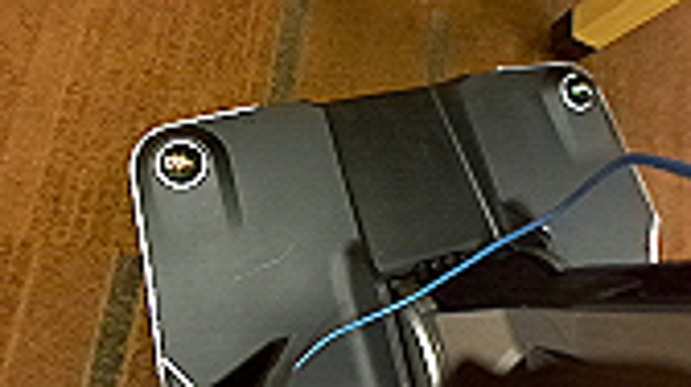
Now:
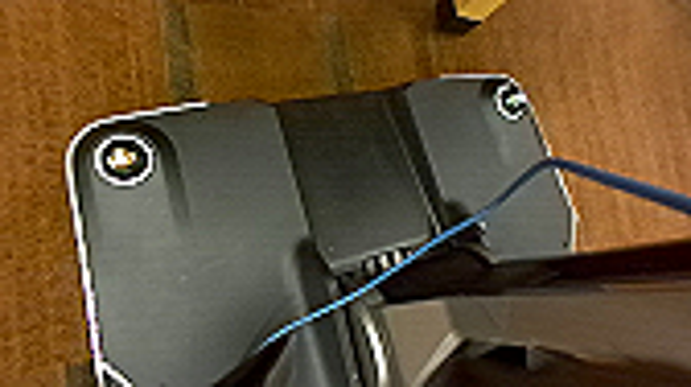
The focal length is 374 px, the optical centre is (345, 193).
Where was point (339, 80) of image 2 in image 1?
[431, 76]
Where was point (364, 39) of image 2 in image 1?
[468, 41]
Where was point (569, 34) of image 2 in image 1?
out of view
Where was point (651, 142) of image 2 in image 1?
out of view
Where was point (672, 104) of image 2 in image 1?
out of view
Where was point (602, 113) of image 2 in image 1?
out of view
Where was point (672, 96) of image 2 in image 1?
out of view
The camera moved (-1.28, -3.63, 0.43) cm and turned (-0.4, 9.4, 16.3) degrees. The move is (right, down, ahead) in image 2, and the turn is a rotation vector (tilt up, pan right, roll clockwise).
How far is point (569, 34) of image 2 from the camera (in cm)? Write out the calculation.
Same point in image 1: out of view, so can't triangulate
Depth by eye ~ 111.7 cm
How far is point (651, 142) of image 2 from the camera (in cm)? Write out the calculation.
Same point in image 1: out of view, so can't triangulate
Depth by eye ~ 116.4 cm
